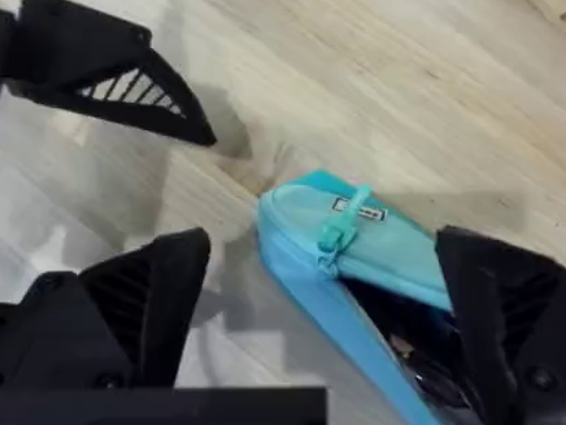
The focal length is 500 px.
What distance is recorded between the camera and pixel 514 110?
1.123 ft

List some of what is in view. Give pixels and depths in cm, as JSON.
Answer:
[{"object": "bag", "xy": [362, 246], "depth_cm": 26.5}]

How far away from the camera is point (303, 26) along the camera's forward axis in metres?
0.360

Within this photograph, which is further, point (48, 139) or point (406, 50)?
point (48, 139)

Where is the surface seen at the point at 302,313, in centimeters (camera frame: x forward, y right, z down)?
(35.3, 1.4, 7.1)

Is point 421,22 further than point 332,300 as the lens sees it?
Yes

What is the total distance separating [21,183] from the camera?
377mm

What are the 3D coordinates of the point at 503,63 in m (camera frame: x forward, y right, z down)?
(0.344, 0.156, -0.106)

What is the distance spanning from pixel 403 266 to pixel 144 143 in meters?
0.211

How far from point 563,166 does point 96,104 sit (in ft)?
0.984

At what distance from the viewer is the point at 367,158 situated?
13.85 inches

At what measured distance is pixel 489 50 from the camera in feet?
1.133

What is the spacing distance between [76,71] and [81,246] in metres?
0.181

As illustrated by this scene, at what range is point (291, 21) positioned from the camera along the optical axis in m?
0.361

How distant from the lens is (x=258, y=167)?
0.360 m

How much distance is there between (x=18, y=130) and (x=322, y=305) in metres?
0.259

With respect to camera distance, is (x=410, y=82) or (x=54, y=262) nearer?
(x=410, y=82)

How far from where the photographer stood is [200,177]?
0.364 m
